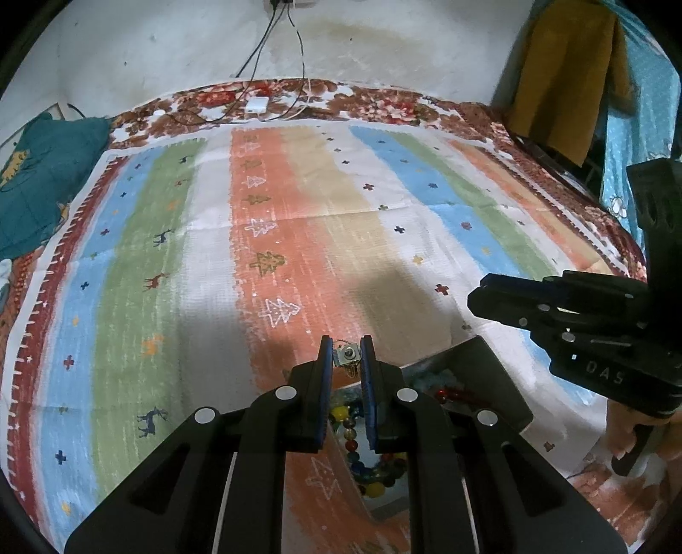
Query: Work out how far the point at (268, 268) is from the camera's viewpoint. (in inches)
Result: approx. 11 inches
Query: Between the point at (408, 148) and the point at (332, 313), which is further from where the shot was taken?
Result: the point at (408, 148)
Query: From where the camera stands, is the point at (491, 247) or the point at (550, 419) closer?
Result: the point at (550, 419)
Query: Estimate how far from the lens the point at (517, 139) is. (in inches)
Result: approx. 36 inches
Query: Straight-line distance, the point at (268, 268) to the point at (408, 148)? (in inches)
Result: approx. 21 inches
